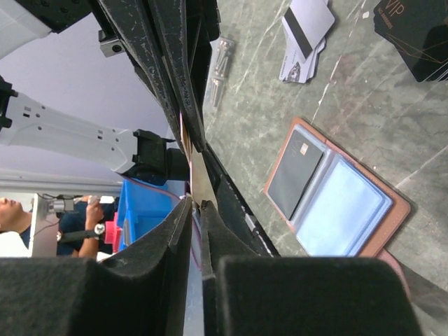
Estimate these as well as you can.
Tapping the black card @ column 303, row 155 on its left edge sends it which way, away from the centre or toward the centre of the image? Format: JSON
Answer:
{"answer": "away from the centre"}
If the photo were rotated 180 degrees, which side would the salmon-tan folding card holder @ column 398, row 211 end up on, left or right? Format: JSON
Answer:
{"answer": "left"}
